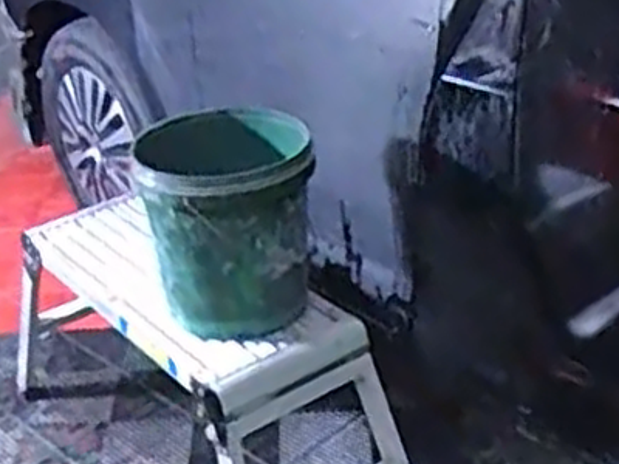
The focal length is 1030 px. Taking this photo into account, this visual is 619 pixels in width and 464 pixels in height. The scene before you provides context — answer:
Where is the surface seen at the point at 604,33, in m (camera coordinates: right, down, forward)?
(0.423, -0.287, 1.526)

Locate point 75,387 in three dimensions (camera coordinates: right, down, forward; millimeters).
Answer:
(-575, 381, 2504)

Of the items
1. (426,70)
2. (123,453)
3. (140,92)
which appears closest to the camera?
(426,70)

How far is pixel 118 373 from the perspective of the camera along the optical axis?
2.522m

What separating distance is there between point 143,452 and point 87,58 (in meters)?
1.098

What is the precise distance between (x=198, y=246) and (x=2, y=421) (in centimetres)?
98.3

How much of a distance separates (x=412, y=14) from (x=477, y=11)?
0.170 m

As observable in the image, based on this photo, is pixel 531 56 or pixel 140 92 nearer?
pixel 531 56

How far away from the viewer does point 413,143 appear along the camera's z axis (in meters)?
1.883

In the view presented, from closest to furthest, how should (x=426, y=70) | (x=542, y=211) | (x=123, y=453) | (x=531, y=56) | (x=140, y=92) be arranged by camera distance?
1. (x=531, y=56)
2. (x=426, y=70)
3. (x=542, y=211)
4. (x=123, y=453)
5. (x=140, y=92)

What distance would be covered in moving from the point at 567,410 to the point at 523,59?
3.012ft

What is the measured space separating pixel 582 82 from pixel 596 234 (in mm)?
571

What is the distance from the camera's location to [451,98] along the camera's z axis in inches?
67.17

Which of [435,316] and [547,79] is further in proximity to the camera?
[435,316]

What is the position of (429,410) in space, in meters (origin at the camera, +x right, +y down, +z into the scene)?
(0.245, 0.369, 2.172)

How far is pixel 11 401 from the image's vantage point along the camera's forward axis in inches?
97.35

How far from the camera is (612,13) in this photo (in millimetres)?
1504

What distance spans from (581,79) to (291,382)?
2.165ft

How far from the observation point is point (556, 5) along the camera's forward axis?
4.947 feet

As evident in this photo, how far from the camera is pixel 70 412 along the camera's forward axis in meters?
2.400

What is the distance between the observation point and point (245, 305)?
171.4 cm

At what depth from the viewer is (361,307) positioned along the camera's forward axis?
6.881 feet

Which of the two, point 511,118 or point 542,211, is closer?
point 511,118
